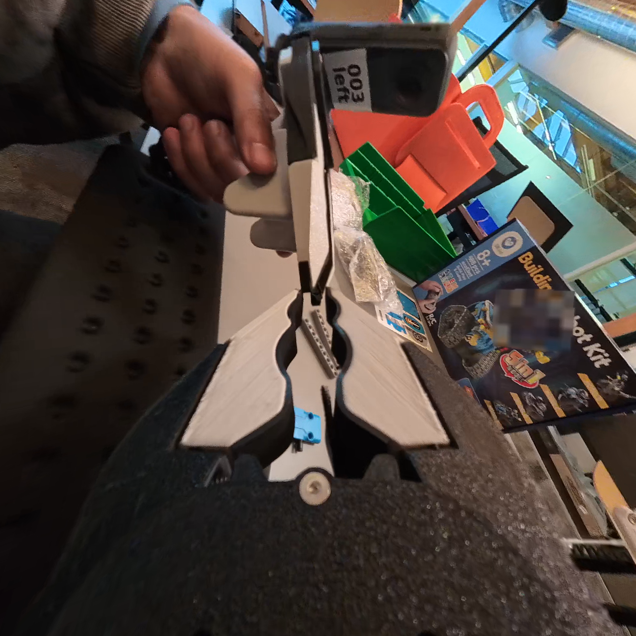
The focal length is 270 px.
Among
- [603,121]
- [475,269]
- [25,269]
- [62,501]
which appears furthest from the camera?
[603,121]

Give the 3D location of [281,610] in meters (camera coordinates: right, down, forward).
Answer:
(-0.005, 0.042, 0.038)

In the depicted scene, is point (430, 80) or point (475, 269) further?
point (475, 269)

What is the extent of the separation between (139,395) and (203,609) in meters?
0.131

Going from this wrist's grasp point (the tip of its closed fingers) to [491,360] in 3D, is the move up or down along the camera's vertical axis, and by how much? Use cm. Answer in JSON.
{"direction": "down", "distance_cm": 8.9}

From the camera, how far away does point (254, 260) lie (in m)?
0.290

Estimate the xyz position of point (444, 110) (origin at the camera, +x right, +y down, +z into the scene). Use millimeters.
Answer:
(251, -411, 529)

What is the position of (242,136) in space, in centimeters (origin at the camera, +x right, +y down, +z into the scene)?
(-4.2, -10.1, 14.8)

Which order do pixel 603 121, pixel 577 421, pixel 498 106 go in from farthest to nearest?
pixel 603 121 > pixel 498 106 > pixel 577 421

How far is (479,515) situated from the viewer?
1.98 inches

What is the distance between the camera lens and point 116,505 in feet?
0.173

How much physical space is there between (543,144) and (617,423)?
542.0 centimetres

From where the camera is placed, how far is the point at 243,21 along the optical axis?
76.1cm

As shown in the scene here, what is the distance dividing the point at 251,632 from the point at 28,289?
178 mm

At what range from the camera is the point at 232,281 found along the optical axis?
255 mm

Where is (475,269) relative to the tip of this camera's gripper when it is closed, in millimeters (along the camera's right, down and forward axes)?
(296, -77, 349)

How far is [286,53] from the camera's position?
146 mm

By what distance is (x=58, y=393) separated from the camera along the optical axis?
0.122 m

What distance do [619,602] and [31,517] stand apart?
367.3cm

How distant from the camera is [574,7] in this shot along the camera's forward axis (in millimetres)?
3128

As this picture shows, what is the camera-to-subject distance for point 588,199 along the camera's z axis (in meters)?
3.401

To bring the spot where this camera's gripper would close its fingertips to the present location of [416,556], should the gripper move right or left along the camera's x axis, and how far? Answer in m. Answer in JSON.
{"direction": "right", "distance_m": 0.017}

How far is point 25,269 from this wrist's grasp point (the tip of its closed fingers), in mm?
202

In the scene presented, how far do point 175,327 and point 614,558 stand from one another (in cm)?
219.8

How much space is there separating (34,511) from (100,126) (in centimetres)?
25.5

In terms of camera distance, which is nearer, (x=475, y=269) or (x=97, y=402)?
(x=97, y=402)

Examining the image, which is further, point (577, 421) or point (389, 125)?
point (389, 125)
